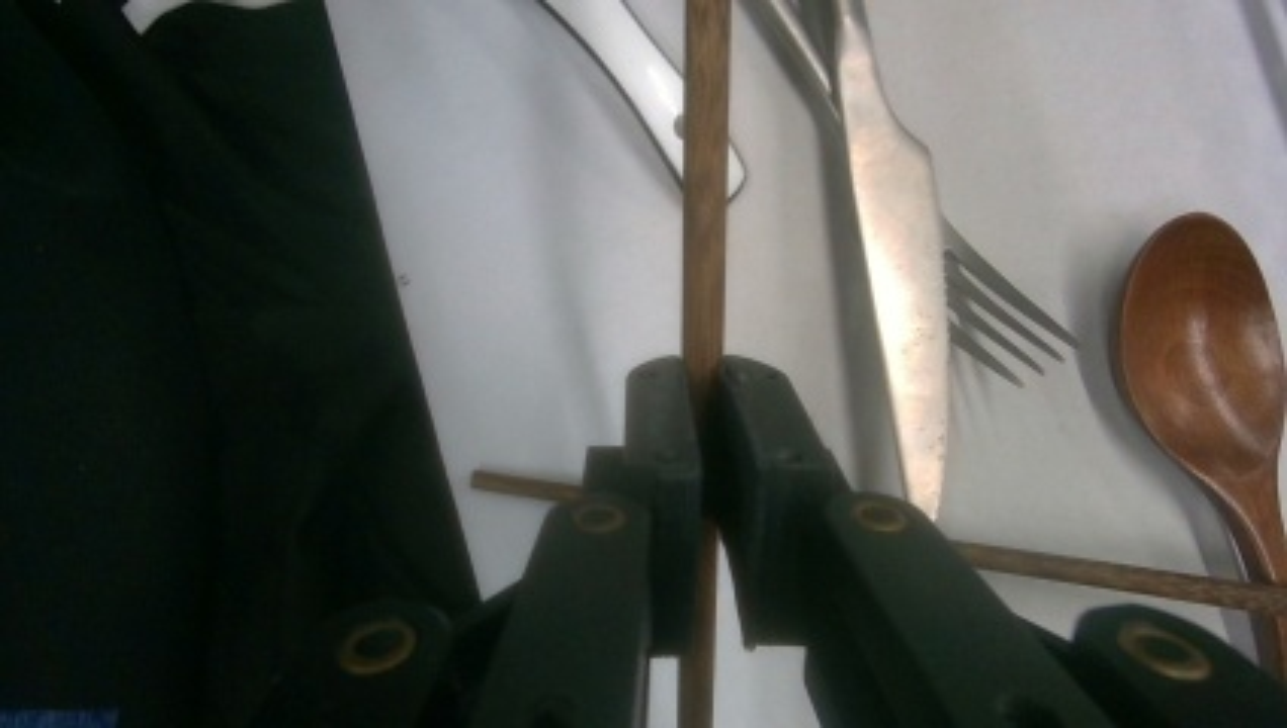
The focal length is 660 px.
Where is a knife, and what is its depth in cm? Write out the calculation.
Location: (890, 174)
Opposite edges: (867, 262), (945, 248)
Span in pixels = sqrt((945 - 867)**2 + (262 - 248)**2) = 79 px
True span ~ 1.9 cm
Depth = focal length * true span / span in pixels = 660 * 1.9 / 79 = 15.9 cm
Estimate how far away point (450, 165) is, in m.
0.17
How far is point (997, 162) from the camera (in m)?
0.17
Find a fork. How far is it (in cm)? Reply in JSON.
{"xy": [984, 320], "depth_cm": 17.2}
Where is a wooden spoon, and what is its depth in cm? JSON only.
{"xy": [1200, 350], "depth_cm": 15.7}
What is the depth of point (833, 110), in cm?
16.8
